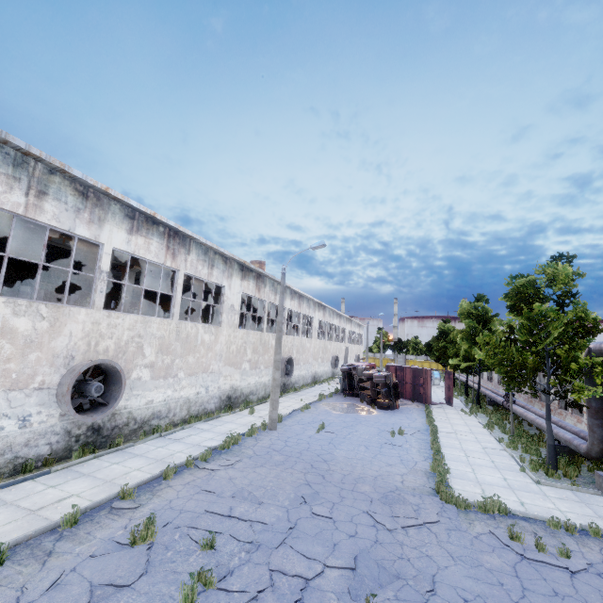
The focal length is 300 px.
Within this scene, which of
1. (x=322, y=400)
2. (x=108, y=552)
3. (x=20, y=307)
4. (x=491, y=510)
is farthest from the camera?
(x=322, y=400)

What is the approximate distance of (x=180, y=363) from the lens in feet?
51.9

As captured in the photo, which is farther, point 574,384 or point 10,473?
point 574,384

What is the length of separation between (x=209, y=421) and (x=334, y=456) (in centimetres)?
779

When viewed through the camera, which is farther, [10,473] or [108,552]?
[10,473]

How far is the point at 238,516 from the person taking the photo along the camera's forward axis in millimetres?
7730

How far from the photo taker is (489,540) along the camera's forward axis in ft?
24.7

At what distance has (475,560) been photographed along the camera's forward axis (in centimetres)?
677

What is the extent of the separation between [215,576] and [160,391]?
1025 cm

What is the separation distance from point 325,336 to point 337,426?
2364cm

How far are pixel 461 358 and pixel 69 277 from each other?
27041 millimetres

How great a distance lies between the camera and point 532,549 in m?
7.26

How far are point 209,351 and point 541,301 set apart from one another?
55.8ft

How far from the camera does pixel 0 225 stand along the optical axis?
36.8 ft

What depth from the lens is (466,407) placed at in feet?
86.5

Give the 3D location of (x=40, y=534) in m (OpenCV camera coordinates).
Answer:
(-5.79, 5.17, 6.68)

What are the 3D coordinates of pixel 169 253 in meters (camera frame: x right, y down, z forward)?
(-6.61, -2.38, 15.06)

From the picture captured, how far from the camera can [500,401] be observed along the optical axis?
2411 cm

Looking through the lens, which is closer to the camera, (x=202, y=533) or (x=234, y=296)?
(x=202, y=533)

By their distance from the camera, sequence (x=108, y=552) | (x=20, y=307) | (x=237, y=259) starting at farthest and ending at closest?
1. (x=237, y=259)
2. (x=20, y=307)
3. (x=108, y=552)

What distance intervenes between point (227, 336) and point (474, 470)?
1473cm

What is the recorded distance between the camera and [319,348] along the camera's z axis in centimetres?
3853

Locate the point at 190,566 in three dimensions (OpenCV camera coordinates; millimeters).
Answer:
(-2219, 5316, 6043)
